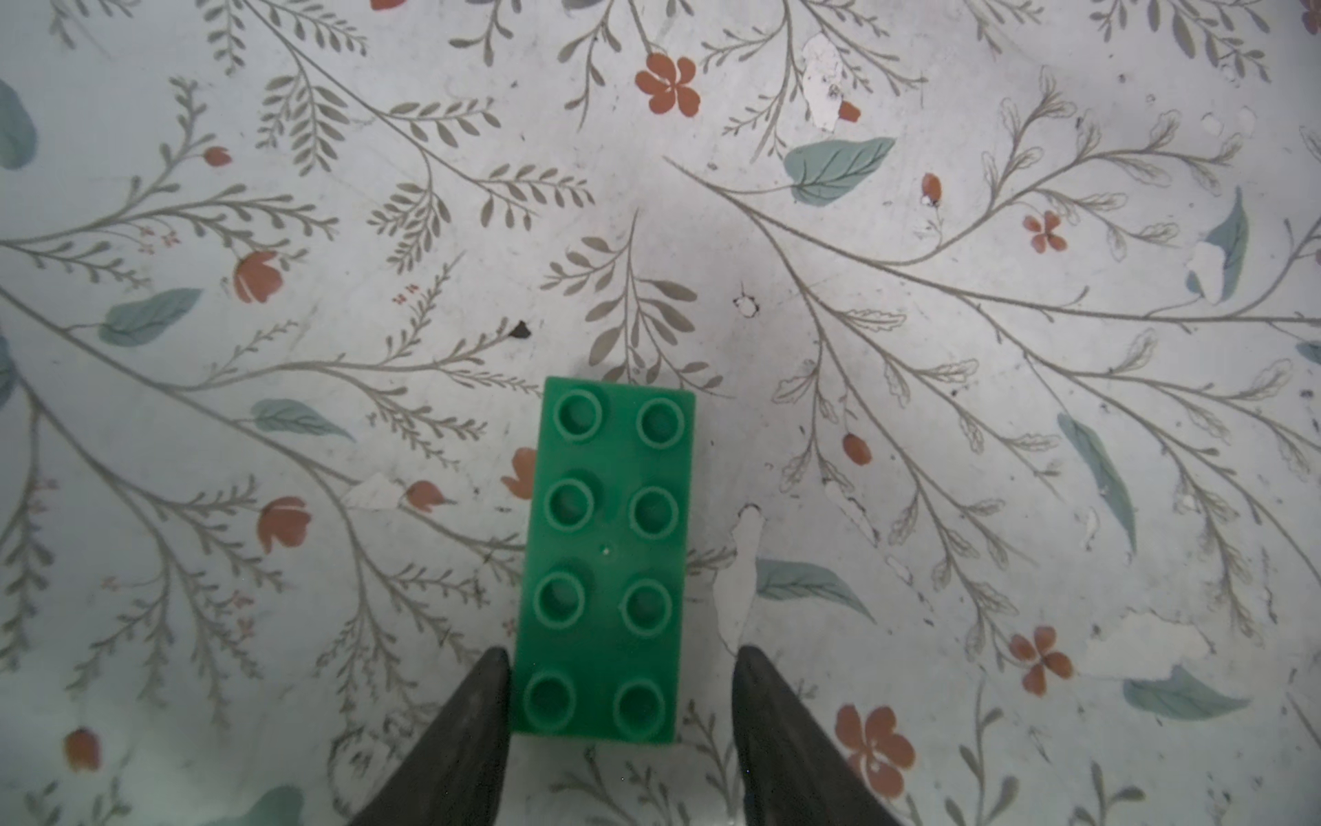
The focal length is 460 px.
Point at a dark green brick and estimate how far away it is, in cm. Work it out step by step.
Position in the image: (607, 558)
Edge pixels: (525, 555), (686, 567)
Size in the image = sqrt((686 - 525)**2 + (567 - 555)**2) = 161 px
Real size ~ 2.9 cm
Depth = focal length * real size / size in the image = 460 * 2.9 / 161 = 8.3 cm
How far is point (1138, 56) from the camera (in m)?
0.134
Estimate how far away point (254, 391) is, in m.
0.107
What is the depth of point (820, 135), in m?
0.125
